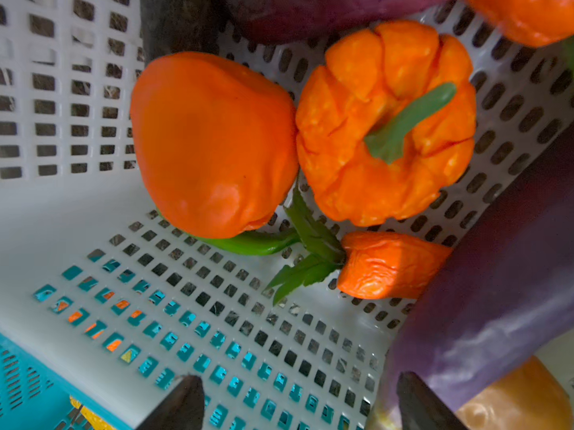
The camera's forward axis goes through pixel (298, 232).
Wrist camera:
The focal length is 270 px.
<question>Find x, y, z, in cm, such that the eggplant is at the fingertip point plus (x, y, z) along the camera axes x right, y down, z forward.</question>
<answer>(8.0, -4.0, -0.6)</answer>
